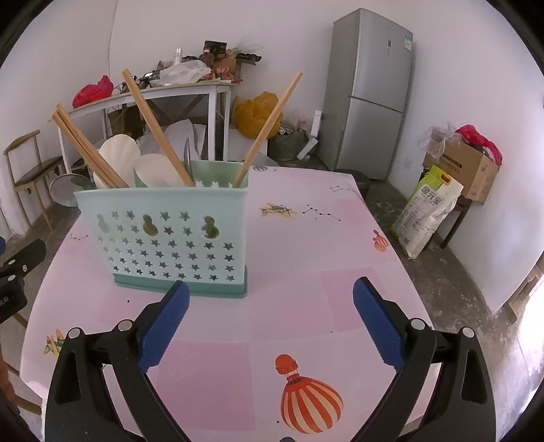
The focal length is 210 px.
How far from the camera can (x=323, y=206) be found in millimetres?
425

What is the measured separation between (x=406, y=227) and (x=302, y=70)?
1767 millimetres

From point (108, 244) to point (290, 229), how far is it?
0.276 metres

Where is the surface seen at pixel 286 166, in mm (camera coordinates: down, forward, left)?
(-537, 1878, -156)

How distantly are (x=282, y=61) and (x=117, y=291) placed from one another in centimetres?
224.1

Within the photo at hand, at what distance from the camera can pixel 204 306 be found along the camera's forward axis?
8.76 inches

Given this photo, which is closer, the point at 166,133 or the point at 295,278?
the point at 295,278

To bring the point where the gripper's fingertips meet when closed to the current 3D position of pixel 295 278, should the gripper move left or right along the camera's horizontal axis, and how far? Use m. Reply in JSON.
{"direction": "right", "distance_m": 0.034}

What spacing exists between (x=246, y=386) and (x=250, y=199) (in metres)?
0.337

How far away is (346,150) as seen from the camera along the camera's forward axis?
1659 mm

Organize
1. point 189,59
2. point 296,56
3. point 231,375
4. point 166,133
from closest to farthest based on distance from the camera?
point 231,375
point 166,133
point 189,59
point 296,56

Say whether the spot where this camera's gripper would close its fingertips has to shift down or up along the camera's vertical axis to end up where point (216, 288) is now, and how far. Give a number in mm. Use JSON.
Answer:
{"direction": "down", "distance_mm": 38}

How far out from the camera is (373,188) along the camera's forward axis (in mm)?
1731

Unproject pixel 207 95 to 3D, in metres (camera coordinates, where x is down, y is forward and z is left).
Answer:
(-1.144, 1.545, 0.552)

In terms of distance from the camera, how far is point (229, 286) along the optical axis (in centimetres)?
22.9

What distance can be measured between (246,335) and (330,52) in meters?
2.419

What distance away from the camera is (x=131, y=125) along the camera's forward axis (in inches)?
58.92

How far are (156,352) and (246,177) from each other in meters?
0.157

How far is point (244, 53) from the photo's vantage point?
56.07 inches

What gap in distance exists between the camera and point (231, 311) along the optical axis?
0.223 meters

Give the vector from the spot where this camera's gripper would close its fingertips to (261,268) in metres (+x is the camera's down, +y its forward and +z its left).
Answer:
(0.022, 0.151, 0.012)

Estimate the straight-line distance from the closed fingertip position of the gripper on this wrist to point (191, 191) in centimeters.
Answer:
9.2

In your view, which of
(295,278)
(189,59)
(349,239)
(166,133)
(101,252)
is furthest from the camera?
(189,59)

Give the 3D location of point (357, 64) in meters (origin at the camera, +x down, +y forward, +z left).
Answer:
(-1.275, 1.192, -0.698)

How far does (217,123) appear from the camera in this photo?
5.169 ft

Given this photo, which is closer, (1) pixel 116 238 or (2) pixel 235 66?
(1) pixel 116 238

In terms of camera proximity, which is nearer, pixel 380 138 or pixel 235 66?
pixel 235 66
